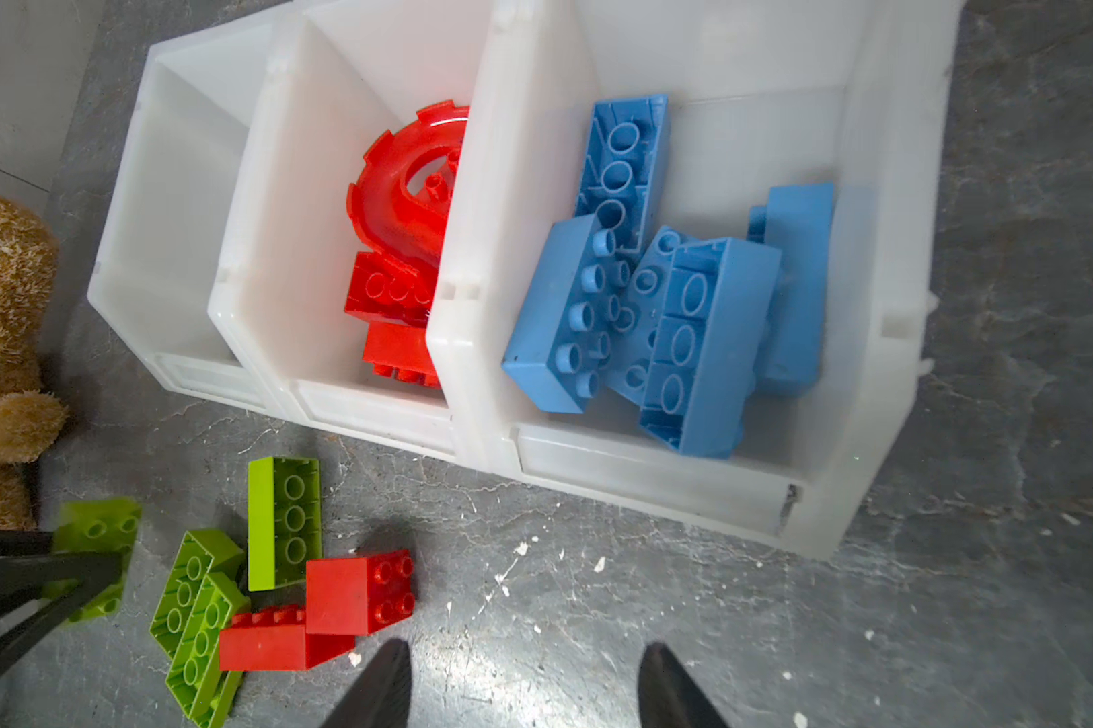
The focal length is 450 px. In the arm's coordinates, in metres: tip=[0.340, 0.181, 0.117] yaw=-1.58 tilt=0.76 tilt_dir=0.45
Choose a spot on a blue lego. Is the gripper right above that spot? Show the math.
Blue lego: pixel (560, 345)
Where the gripper would land: (632, 584)
Gap right in the image ≈ -0.009 m
Gap up in the image ≈ 0.078 m
Image right, in the arm's axes = (cos(yaw), sin(yaw)) = (cos(-1.58), sin(-1.58)) = (-0.009, -1.000)
Image up, in the arm's axes = (-sin(yaw), cos(yaw)) = (1.000, -0.009)
Move = gap right * image right + gap up * image up = -0.009 * (-0.009, -1.000) + 0.078 * (1.000, -0.009) = (0.078, 0.008) m
Target = tip + move = (0.340, 0.181) + (0.078, 0.008) = (0.418, 0.189) m
Length of the move = sqrt(0.078^2 + 0.008^2) = 0.078 m
Lined up (within 0.02 m)? 0.078 >= 0.02, so no
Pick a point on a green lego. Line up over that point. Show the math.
Green lego: pixel (282, 480)
Where the gripper would land: (632, 584)
Gap right in the image ≈ -0.181 m
Gap up in the image ≈ 0.040 m
Image right, in the arm's axes = (cos(yaw), sin(yaw)) = (cos(-1.58), sin(-1.58)) = (-0.009, -1.000)
Image up, in the arm's axes = (-sin(yaw), cos(yaw)) = (1.000, -0.009)
Move = gap right * image right + gap up * image up = -0.181 * (-0.009, -1.000) + 0.040 * (1.000, -0.009) = (0.042, 0.181) m
Target = tip + move = (0.340, 0.181) + (0.042, 0.181) = (0.382, 0.362) m
Length of the move = sqrt(0.042^2 + 0.181^2) = 0.186 m
Already lined up (within 0.02 m)? 0.186 >= 0.02, so no
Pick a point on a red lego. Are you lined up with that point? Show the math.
Red lego: pixel (358, 589)
Where the gripper would land: (632, 584)
Gap right in the image ≈ -0.117 m
Gap up in the image ≈ -0.006 m
Image right, in the arm's axes = (cos(yaw), sin(yaw)) = (cos(-1.58), sin(-1.58)) = (-0.009, -1.000)
Image up, in the arm's axes = (-sin(yaw), cos(yaw)) = (1.000, -0.009)
Move = gap right * image right + gap up * image up = -0.117 * (-0.009, -1.000) + (-0.006) * (1.000, -0.009) = (-0.005, 0.117) m
Target = tip + move = (0.340, 0.181) + (-0.005, 0.117) = (0.335, 0.298) m
Length of the move = sqrt((-0.005)^2 + 0.117^2) = 0.117 m
Lined up (within 0.02 m)? 0.117 >= 0.02, so no
